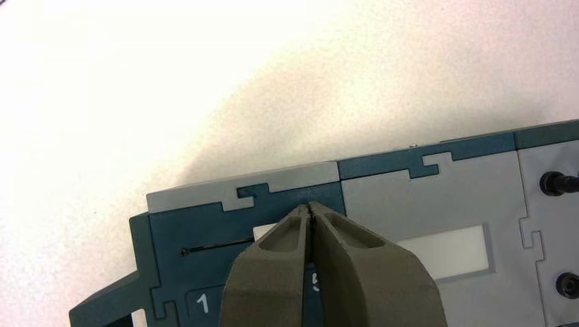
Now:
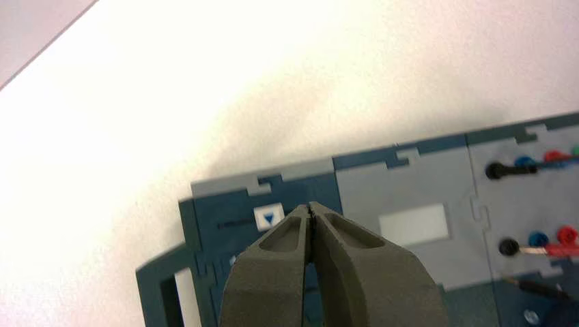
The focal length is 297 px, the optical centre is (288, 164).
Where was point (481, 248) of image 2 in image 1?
[533, 285]
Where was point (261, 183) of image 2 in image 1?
[241, 196]
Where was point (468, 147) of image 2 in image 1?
[517, 151]
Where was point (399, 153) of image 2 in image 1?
[426, 159]
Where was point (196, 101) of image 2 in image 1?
[170, 89]
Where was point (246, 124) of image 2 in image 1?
[232, 118]
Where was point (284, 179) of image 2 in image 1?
[272, 190]
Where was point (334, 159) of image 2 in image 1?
[338, 163]
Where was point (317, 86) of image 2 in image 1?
[319, 73]
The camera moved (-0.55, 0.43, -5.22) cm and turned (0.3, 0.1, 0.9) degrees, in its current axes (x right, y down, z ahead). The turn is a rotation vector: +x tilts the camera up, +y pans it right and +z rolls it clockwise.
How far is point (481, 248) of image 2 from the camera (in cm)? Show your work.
In image 1: (533, 285)
Lens distortion: small
Corrected for the turn = (533, 285) rotated by (-0.3, -0.1, -0.9) degrees = (535, 283)
Disparity in x = 535 − 481 = 54 px
Pixels from centre = 535 − 288 = 247 px
Depth = (focal length × move right − pixels from centre × move ahead) / disparity = (297 × (-0.55) − 247 × (-5.22)) / 54 = (-163.35 − (-1289.34)) / 54 = 1125.99 / 54 = 20.9 cm
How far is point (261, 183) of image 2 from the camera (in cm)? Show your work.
In image 1: (241, 196)
Lens distortion: small
Corrected for the turn = (241, 196) rotated by (-0.3, -0.1, -0.9) degrees = (241, 198)
Disparity in x = 241 − 261 = -20 px
Pixels from centre = 241 − 288 = -47 px
Depth = (focal length × move right − pixels from centre × move ahead) / disparity = (297 × (-0.55) − (-47) × (-5.22)) / (-20) = (-163.35 − 245.34) / (-20) = -408.69 / (-20) = 20.4 cm
